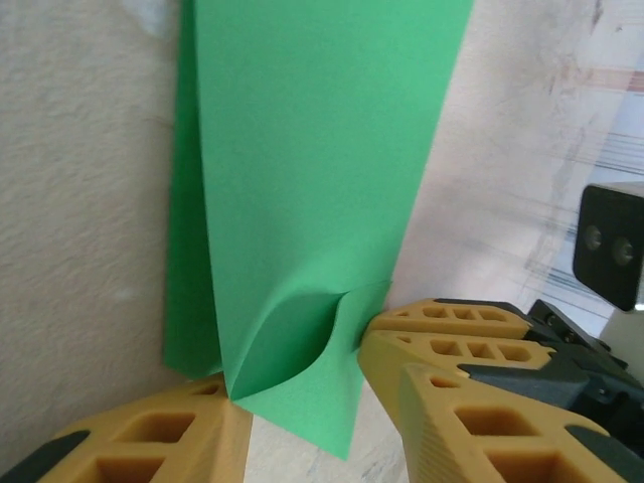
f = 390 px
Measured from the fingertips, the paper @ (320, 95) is 6.9 centimetres away.
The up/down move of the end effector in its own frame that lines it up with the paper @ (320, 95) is 6.2 centimetres up.
